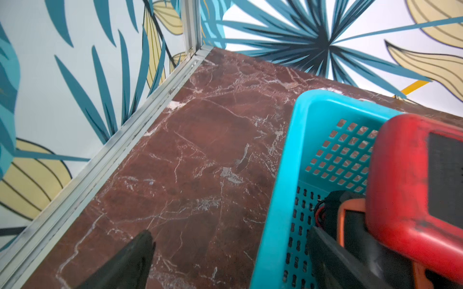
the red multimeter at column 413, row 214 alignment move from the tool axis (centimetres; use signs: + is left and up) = [-9.5, 2.0]
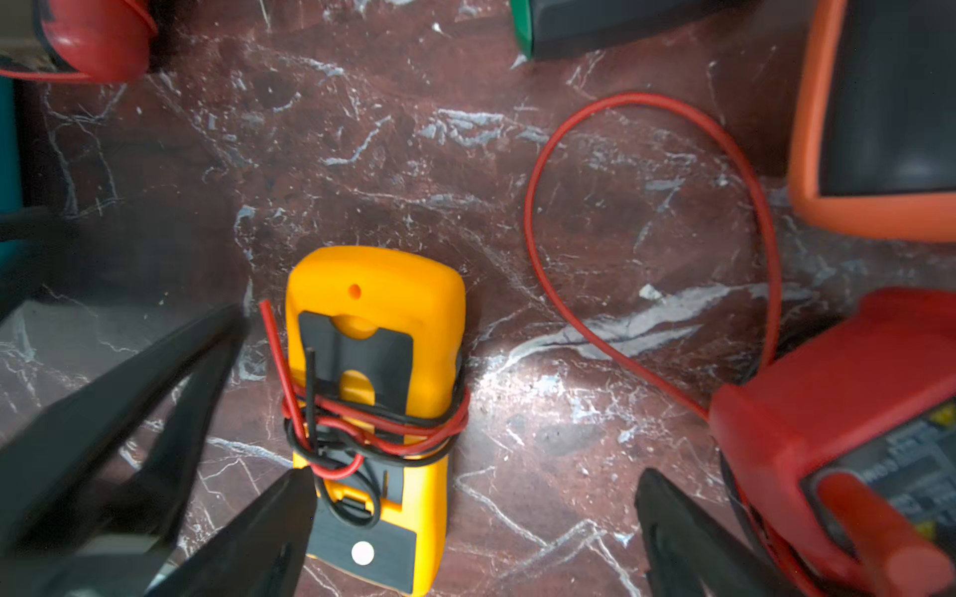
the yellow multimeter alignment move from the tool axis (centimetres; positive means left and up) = [3.3, 3.5]
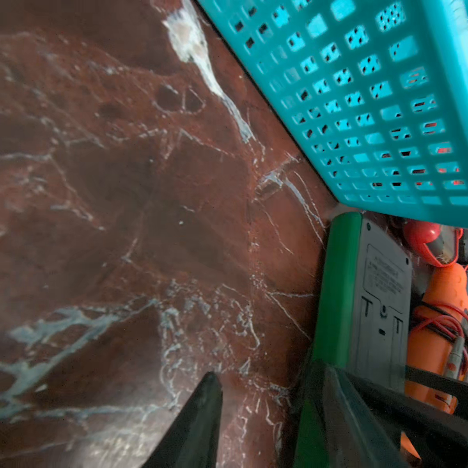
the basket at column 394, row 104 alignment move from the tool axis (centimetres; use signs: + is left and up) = [-5.0, 8.3]
